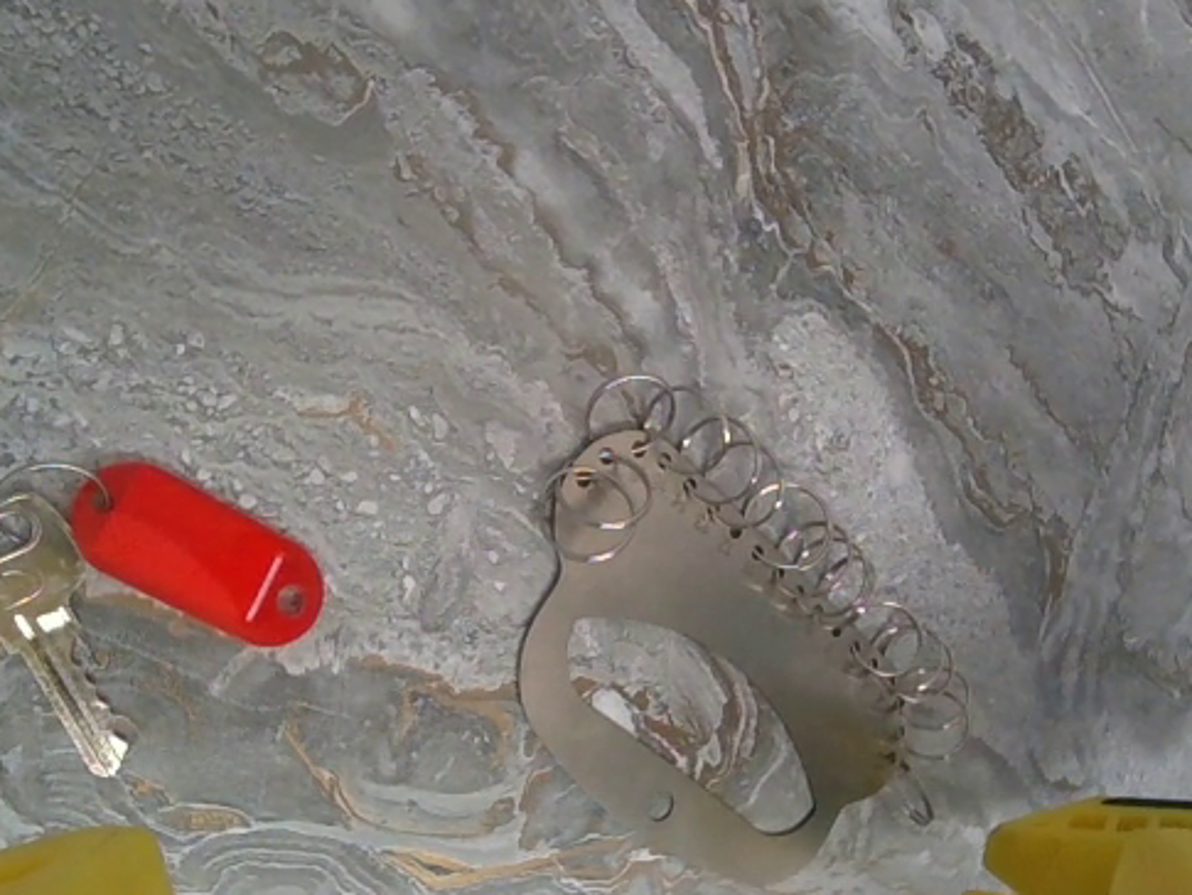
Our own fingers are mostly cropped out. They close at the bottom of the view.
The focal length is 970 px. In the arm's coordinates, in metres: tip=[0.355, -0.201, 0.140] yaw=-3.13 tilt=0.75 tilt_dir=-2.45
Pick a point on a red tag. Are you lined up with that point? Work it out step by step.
Red tag: pixel (165, 537)
Where the gripper would land if lowered straight down: (273, 693)
Gap right in the picture ≈ -0.022 m
Gap up in the picture ≈ 0.032 m
Picture right, in the arm's axes = (cos(yaw), sin(yaw)) = (cos(-3.13), sin(-3.13)) = (-1.000, -0.012)
Picture up, in the arm's axes = (-sin(yaw), cos(yaw)) = (0.012, -1.000)
Move = gap right × picture right + gap up × picture up = -0.022 × (-1.000, -0.012) + 0.032 × (0.012, -1.000) = (0.022, -0.032) m
Target = tip + move = (0.355, -0.201) + (0.022, -0.032) = (0.377, -0.233) m
Length of the move = √(0.022² + (-0.032)²) = 0.039 m
Lined up (within 0.02 m)? 0.039 ≥ 0.02, so no
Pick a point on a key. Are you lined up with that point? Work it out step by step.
Key: pixel (8, 593)
Where the gripper would land if lowered straight down: (273, 693)
Gap right in the picture ≈ -0.046 m
Gap up in the picture ≈ 0.023 m
Picture right, in the arm's axes = (cos(yaw), sin(yaw)) = (cos(-3.13), sin(-3.13)) = (-1.000, -0.012)
Picture up, in the arm's axes = (-sin(yaw), cos(yaw)) = (0.012, -1.000)
Move = gap right × picture right + gap up × picture up = -0.046 × (-1.000, -0.012) + 0.023 × (0.012, -1.000) = (0.046, -0.022) m
Target = tip + move = (0.355, -0.201) + (0.046, -0.022) = (0.401, -0.223) m
Length of the move = √(0.046² + (-0.022)²) = 0.051 m
Lined up (within 0.02 m)? 0.051 ≥ 0.02, so no
